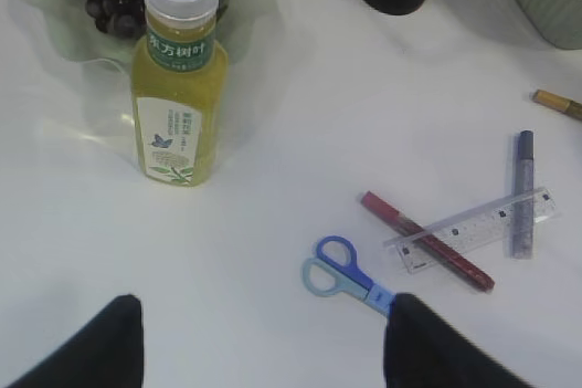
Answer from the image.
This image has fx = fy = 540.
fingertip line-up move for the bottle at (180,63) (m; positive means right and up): [-0.05, +0.03]
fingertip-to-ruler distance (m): 0.40
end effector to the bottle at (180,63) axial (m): 0.23
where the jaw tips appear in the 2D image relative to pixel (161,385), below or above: above
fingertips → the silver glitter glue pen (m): 0.43
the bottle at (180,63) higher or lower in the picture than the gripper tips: higher
